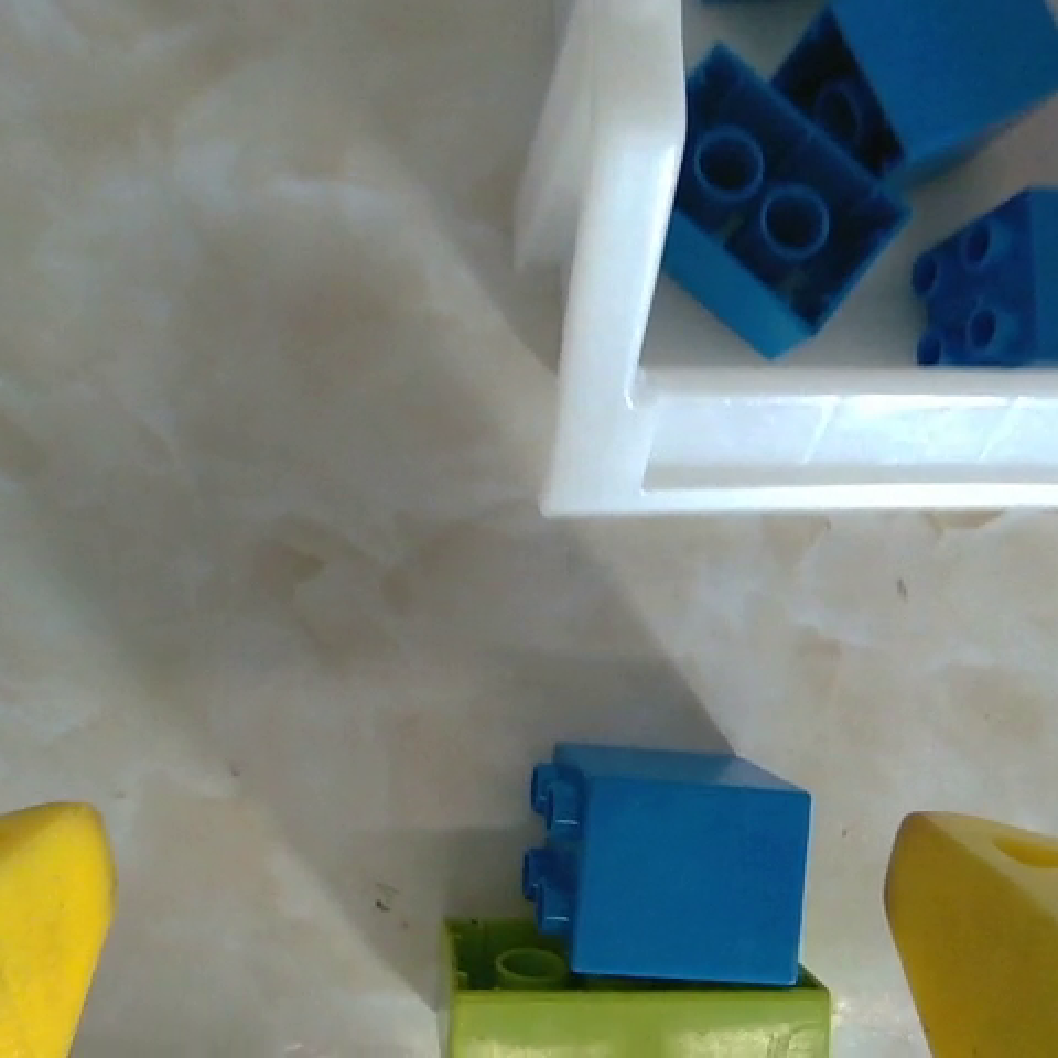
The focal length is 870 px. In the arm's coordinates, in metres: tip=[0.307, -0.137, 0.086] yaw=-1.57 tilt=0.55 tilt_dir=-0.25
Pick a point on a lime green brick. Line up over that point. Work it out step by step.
Lime green brick: at (640, 1019)
Spot straight below the gripper: (439, 743)
Error right in the picture ~ 0.030 m
Error up in the picture ~ -0.039 m
Picture right, in the arm's axes = (cos(yaw), sin(yaw)) = (cos(-1.57), sin(-1.57)) = (0.001, -1.000)
Picture up, in the arm's axes = (-sin(yaw), cos(yaw)) = (1.000, 0.001)
Move = error right * picture right + error up * picture up = 0.030 * (0.001, -1.000) + (-0.039) * (1.000, 0.001) = (-0.039, -0.030) m
Target = tip + move = (0.307, -0.137) + (-0.039, -0.030) = (0.268, -0.167) m
Length of the move = sqrt((-0.039)**2 + (-0.030)**2) = 0.049 m
Lined up before moving (within 0.02 m)? 0.049 >= 0.02, so no
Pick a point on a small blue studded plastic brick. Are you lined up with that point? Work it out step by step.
Small blue studded plastic brick: at (684, 860)
Spot straight below the gripper: (439, 743)
Error right in the picture ~ 0.038 m
Error up in the picture ~ -0.014 m
Picture right, in the arm's axes = (cos(yaw), sin(yaw)) = (cos(-1.57), sin(-1.57)) = (0.001, -1.000)
Picture up, in the arm's axes = (-sin(yaw), cos(yaw)) = (1.000, 0.001)
Move = error right * picture right + error up * picture up = 0.038 * (0.001, -1.000) + (-0.014) * (1.000, 0.001) = (-0.014, -0.038) m
Target = tip + move = (0.307, -0.137) + (-0.014, -0.038) = (0.293, -0.175) m
Length of the move = sqrt((-0.014)**2 + (-0.038)**2) = 0.040 m
Lined up (within 0.02 m)? 0.040 >= 0.02, so no
